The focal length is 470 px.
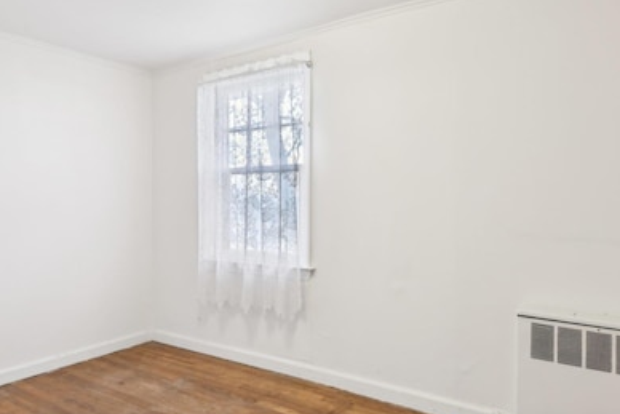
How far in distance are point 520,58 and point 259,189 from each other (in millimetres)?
1864

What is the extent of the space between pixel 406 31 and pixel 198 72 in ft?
6.04

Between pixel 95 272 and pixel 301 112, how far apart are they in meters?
2.14

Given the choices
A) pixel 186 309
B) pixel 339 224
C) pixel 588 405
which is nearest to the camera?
pixel 588 405

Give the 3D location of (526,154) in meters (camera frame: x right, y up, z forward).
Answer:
(1.12, 0.27, 2.39)

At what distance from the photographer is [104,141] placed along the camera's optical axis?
3860 millimetres

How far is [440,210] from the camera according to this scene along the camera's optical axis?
266 cm

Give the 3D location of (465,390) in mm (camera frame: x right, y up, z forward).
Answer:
(866, -1019, 2567)

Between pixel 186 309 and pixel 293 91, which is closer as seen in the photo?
pixel 293 91

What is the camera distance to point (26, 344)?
11.0 feet

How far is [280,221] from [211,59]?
149 centimetres

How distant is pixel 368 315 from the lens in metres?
2.94

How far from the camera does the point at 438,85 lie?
2653mm

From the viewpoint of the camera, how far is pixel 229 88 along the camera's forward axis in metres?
3.57

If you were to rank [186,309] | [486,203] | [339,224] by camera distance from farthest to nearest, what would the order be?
[186,309]
[339,224]
[486,203]

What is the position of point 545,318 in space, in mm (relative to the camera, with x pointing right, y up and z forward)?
(1108, -525, 2166)

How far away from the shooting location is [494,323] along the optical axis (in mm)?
2477

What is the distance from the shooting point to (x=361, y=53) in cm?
294

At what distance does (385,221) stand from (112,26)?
2.19m

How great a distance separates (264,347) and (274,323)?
0.70ft

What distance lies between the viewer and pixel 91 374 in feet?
11.1

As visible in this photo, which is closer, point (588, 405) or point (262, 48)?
point (588, 405)

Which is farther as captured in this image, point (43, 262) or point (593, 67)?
point (43, 262)
